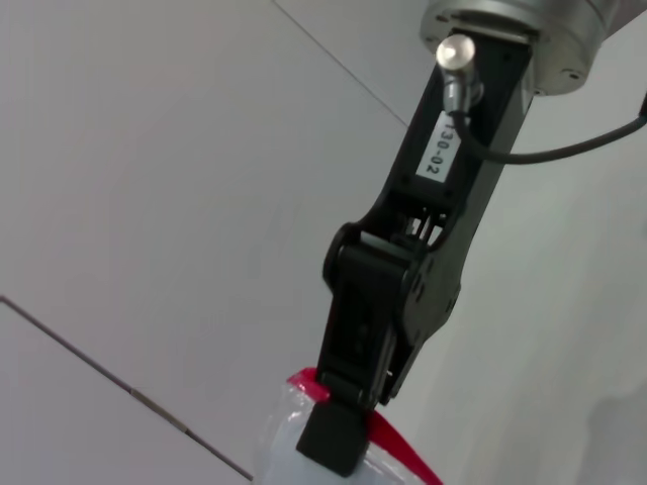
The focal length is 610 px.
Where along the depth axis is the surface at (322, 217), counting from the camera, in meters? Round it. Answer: about 0.51 metres
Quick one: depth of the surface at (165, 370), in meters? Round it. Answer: about 0.40 metres
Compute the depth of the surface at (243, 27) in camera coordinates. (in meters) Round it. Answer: about 0.53 metres
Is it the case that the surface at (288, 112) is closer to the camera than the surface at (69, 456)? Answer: no
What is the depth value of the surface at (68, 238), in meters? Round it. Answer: about 0.40 metres
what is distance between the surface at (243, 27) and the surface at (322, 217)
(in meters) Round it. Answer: about 0.18 metres
